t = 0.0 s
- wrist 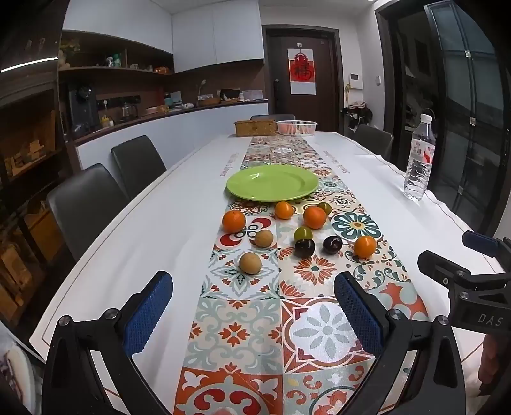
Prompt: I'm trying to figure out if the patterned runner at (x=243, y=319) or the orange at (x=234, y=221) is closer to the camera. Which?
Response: patterned runner

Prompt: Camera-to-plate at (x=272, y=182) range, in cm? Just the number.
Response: 47.9

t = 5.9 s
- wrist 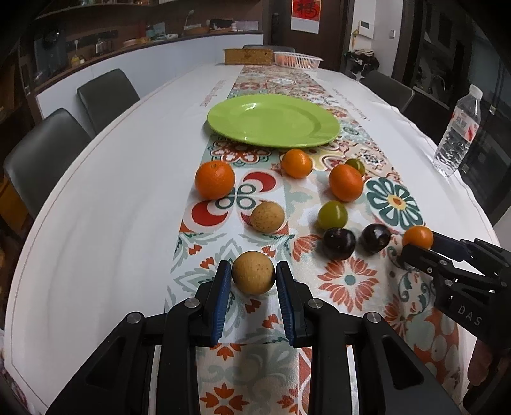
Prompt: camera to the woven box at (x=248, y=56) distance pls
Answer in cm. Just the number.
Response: 74.6

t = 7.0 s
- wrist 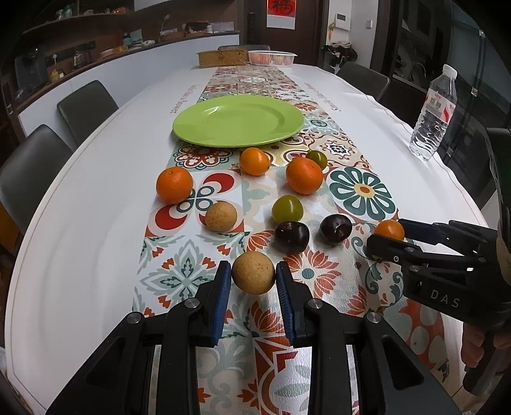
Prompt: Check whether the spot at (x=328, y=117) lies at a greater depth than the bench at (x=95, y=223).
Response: Yep.

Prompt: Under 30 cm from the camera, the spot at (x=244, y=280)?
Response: Yep.

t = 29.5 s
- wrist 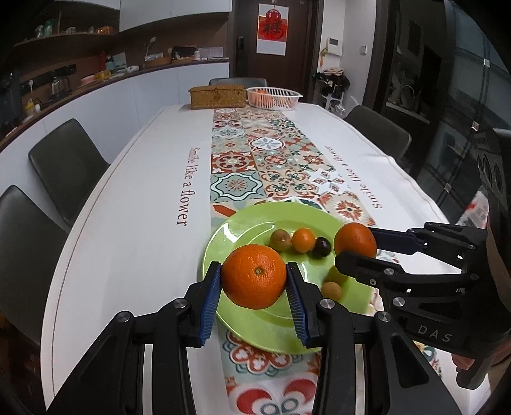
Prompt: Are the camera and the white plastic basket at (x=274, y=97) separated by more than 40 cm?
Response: Yep.

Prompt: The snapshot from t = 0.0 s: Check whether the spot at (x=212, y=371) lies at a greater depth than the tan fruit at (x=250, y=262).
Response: Nope.

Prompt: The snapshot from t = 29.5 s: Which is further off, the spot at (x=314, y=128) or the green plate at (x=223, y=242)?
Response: spot at (x=314, y=128)

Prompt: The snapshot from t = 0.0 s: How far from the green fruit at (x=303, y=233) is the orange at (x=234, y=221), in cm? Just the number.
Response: 10.9

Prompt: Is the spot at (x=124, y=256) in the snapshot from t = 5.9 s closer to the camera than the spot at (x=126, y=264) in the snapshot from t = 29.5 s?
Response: Yep.

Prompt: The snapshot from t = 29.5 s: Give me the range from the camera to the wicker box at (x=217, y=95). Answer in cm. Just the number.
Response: 72.9

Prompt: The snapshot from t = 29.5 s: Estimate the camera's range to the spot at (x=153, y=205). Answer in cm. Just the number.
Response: 31.7

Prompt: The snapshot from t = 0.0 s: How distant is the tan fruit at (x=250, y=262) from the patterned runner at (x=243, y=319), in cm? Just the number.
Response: 7.2

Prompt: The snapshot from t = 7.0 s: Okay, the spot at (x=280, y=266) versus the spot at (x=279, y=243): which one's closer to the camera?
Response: spot at (x=280, y=266)

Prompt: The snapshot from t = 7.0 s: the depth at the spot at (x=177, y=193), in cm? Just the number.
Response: 17.8

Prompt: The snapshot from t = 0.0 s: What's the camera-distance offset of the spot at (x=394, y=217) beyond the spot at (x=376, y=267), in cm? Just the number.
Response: 9.0

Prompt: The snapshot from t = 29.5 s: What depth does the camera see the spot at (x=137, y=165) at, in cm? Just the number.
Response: 41.5

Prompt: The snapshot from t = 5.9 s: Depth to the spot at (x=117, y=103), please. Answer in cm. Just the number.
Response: 70.1

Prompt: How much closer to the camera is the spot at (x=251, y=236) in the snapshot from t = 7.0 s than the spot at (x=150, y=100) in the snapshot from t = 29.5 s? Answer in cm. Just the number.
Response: 119.3

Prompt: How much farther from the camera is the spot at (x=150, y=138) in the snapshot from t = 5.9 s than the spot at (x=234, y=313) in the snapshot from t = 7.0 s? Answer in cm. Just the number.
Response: 15.0

